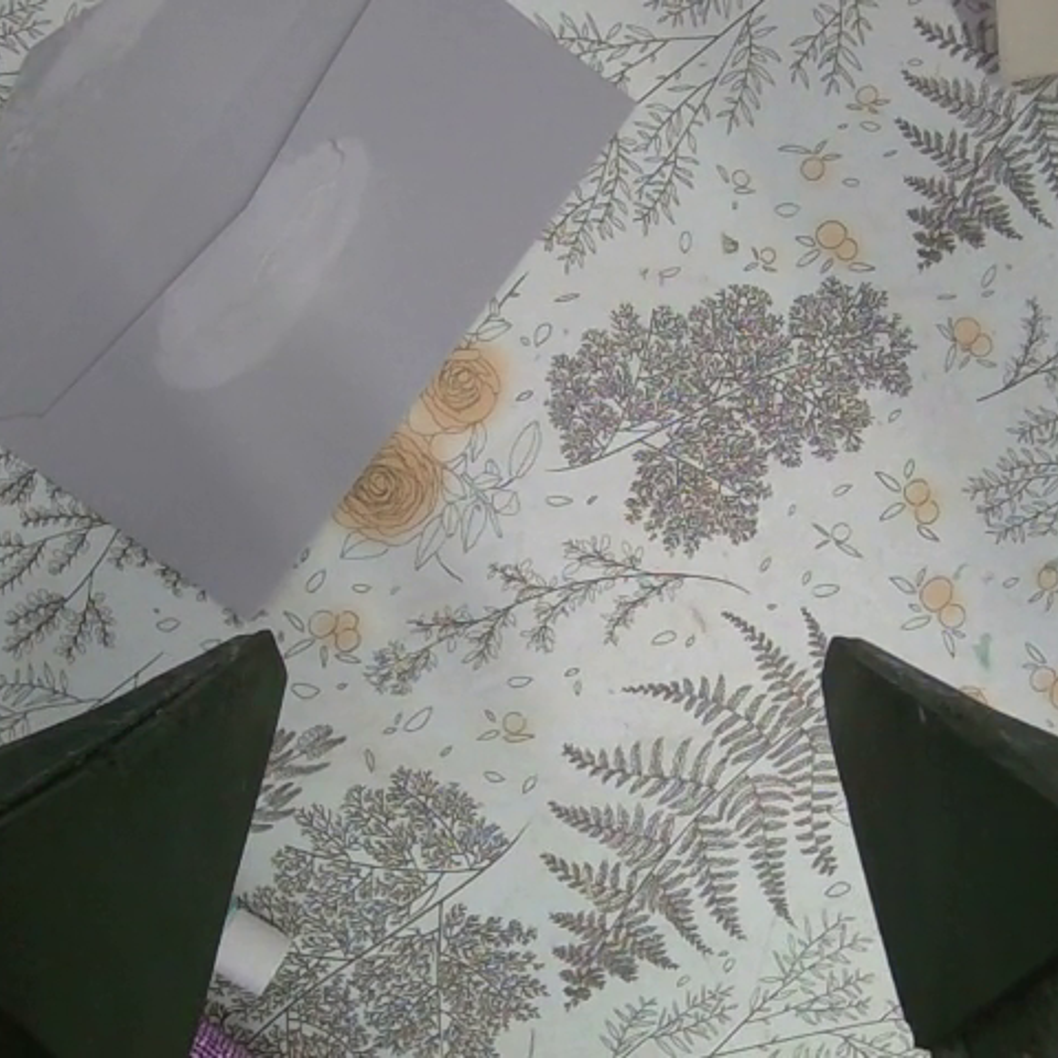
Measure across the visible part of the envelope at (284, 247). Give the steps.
Physical size ≈ 16.6 cm
Opposite edges: (31, 57), (440, 364)
Size in the image = √((440 − 31)² + (364 − 57)²) = 511 px
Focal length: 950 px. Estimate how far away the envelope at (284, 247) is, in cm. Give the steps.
Depth = focal length × physical size / size in the image = 950 × 16.6 / 511 = 30.9 cm
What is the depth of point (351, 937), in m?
0.32
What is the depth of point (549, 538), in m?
0.32
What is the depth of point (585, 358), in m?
0.33
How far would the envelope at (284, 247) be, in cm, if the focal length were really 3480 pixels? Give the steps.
Depth = focal length × physical size / size in the image = 3480 × 16.6 / 511 = 113.0 cm
